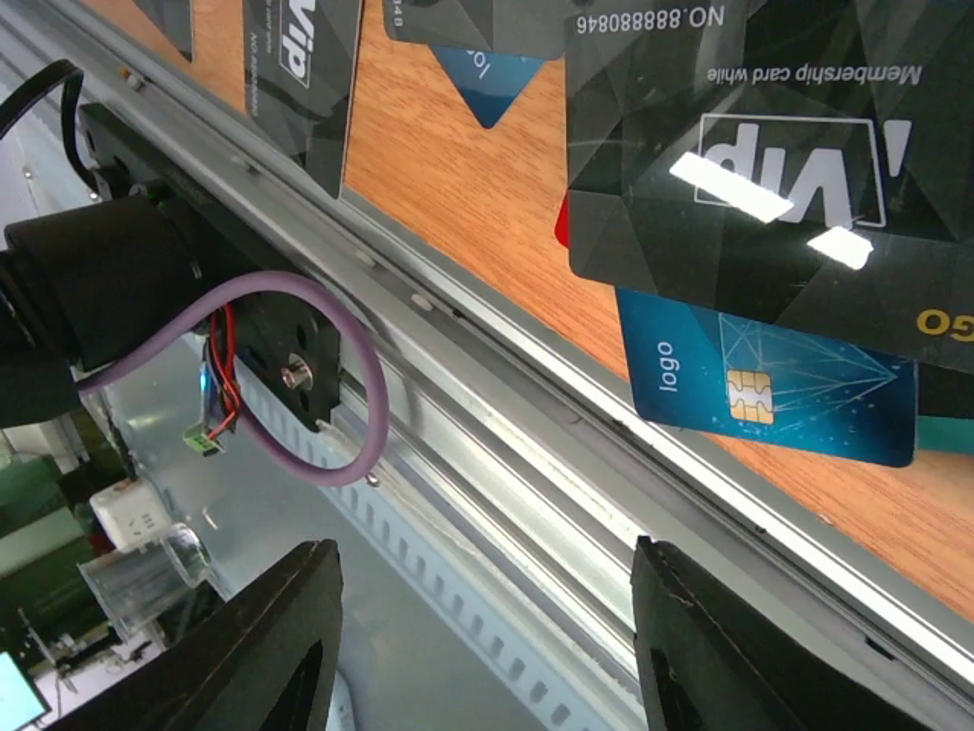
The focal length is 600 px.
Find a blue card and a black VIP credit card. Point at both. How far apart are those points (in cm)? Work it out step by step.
Blue card: pixel (708, 372), depth ≈ 12.0 cm
Black VIP credit card: pixel (772, 151), depth ≈ 9.4 cm
Offset in the image plane ≈ 3.5 cm
Depth offset = 12.0 - 9.4 = 2.6 cm
Distance = √(offset in the image plane² + depth offset²) = √(3.5² + 2.6²) = 4.4 cm
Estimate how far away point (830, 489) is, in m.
0.114
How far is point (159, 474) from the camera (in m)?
0.602
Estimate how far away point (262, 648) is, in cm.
6.7
